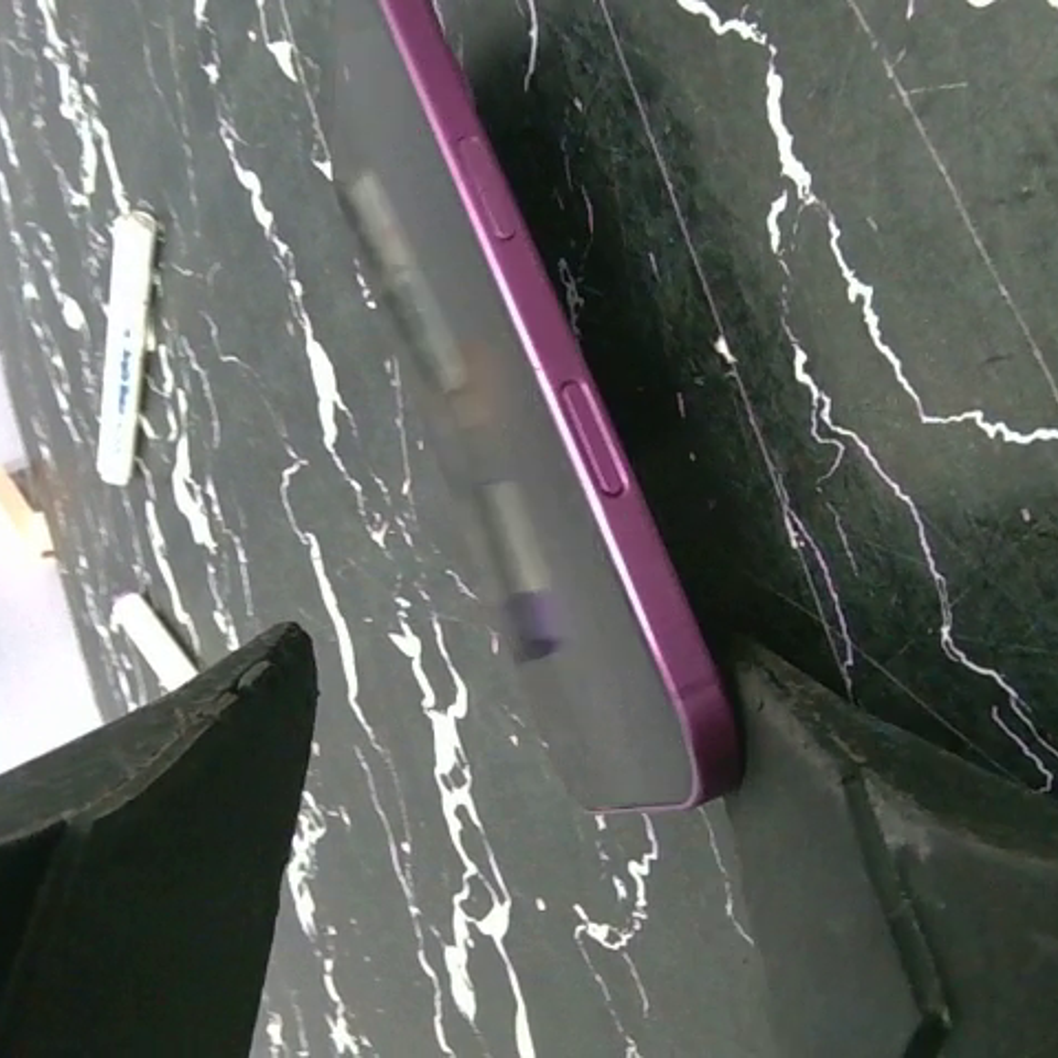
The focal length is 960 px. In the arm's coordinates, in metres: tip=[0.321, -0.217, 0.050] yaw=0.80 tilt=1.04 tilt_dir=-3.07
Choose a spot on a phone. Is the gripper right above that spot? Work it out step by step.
Phone: at (620, 682)
Where the gripper would land: (549, 638)
Gap right in the image ≈ 0.021 m
Gap up in the image ≈ 0.000 m
Image right, in the arm's axes = (cos(yaw), sin(yaw)) = (cos(0.80), sin(0.80)) = (0.697, 0.717)
Image up, in the arm's axes = (-sin(yaw), cos(yaw)) = (-0.717, 0.697)
Move = gap right * image right + gap up * image up = 0.021 * (0.697, 0.717) + 0.000 * (-0.717, 0.697) = (0.015, 0.015) m
New position = tip + move = (0.321, -0.217) + (0.015, 0.015) = (0.336, -0.202) m
Length of the move = sqrt(0.015^2 + 0.015^2) = 0.021 m
Lined up (within 0.02 m)? 0.021 >= 0.02, so no
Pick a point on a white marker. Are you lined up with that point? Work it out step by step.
White marker: at (133, 230)
Where the gripper would land: (549, 638)
Gap right in the image ≈ -0.235 m
Gap up in the image ≈ 0.071 m
Image right, in the arm's axes = (cos(yaw), sin(yaw)) = (cos(0.80), sin(0.80)) = (0.697, 0.717)
Image up, in the arm's axes = (-sin(yaw), cos(yaw)) = (-0.717, 0.697)
Move = gap right * image right + gap up * image up = -0.235 * (0.697, 0.717) + 0.071 * (-0.717, 0.697) = (-0.215, -0.119) m
New position = tip + move = (0.321, -0.217) + (-0.215, -0.119) = (0.106, -0.336) m
Length of the move = sqrt((-0.215)^2 + (-0.119)^2) = 0.246 m
Lined up (within 0.02 m)? 0.246 >= 0.02, so no
